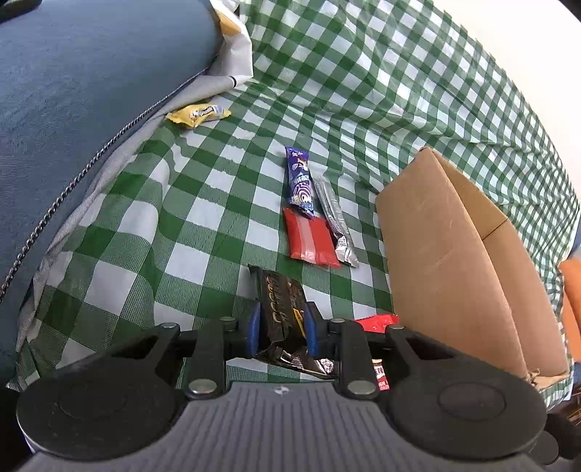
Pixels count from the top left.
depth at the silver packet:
32.4 cm.
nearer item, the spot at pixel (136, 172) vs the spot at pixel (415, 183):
The spot at pixel (136, 172).
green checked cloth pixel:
(203, 218)
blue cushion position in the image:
(91, 91)
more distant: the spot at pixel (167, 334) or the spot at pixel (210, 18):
The spot at pixel (210, 18).
